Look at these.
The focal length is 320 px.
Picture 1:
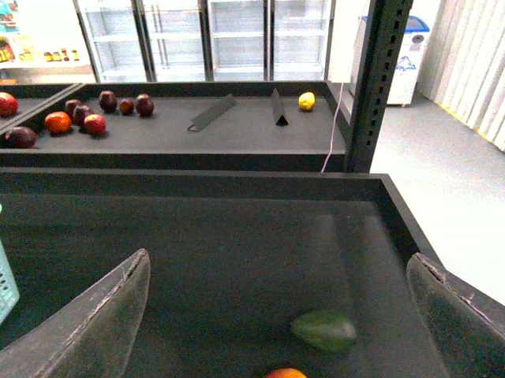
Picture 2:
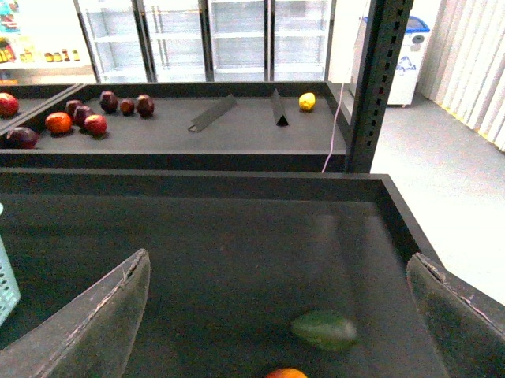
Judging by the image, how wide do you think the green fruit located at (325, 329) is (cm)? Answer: Approximately 5.8 cm
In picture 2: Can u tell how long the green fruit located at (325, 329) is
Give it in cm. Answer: Approximately 8.5 cm
